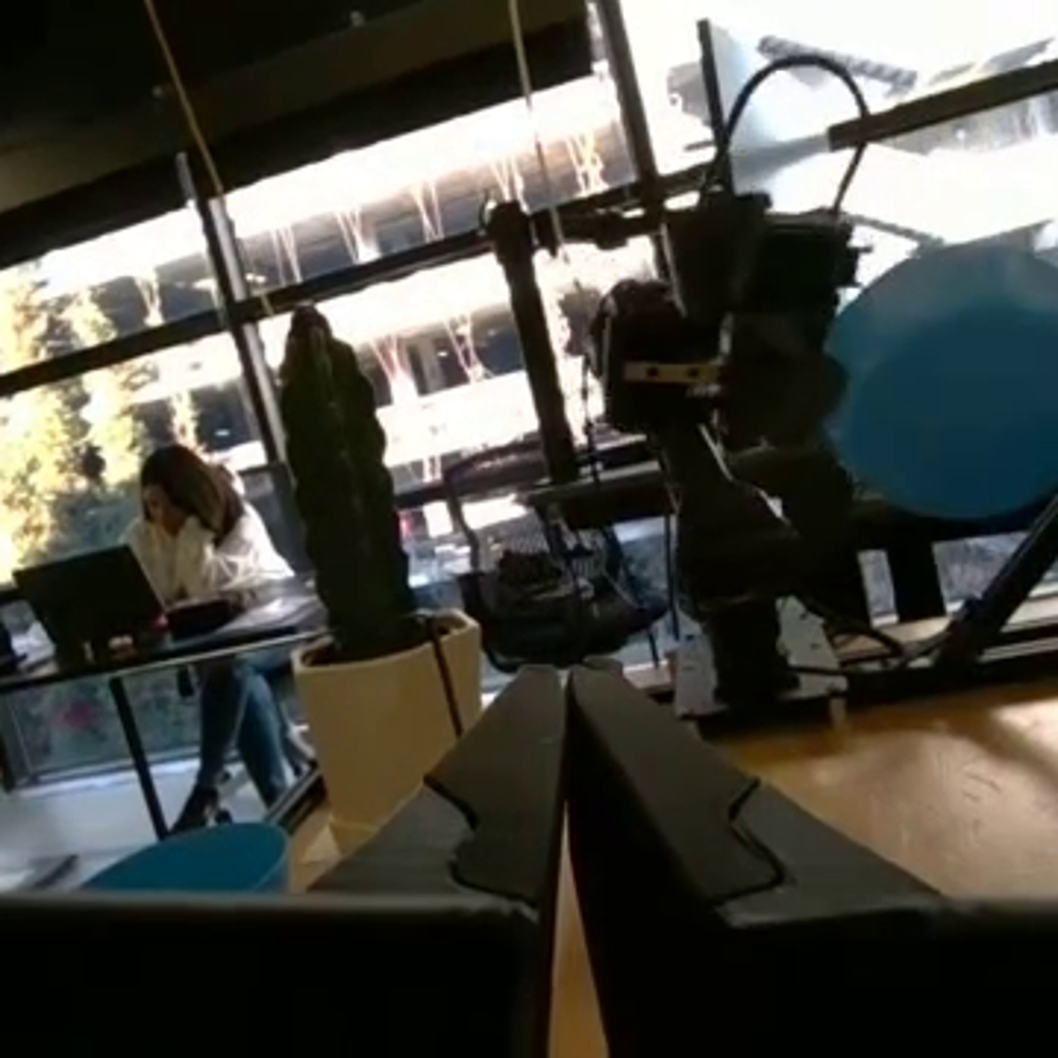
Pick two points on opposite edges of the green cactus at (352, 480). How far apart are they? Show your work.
True size ≈ 6.3 cm
Edges: (296, 492), (388, 473)
Apparent size = √((388 − 296)² + (492 − 473)²) = 94 px
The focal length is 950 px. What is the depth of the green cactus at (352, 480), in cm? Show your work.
Distance from the camera = focal length × true size ÷ apparent size = 950 × 6.3 ÷ 94 = 63.7 cm
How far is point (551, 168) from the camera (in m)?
3.147
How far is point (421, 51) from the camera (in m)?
2.935
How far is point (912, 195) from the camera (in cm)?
299.8
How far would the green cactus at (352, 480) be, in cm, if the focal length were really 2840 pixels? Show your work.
Distance from the camera = focal length × true size ÷ apparent size = 2840 × 6.3 ÷ 94 = 190.3 cm
